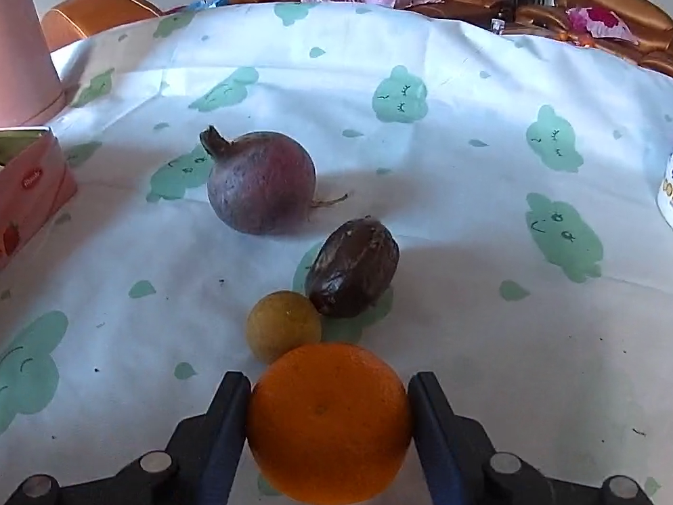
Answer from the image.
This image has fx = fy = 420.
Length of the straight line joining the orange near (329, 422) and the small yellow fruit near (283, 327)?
2 inches

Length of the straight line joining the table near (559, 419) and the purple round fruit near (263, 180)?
6 inches

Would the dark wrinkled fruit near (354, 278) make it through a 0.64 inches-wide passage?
No

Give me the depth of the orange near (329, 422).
4 inches

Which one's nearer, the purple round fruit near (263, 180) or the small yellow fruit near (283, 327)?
The small yellow fruit

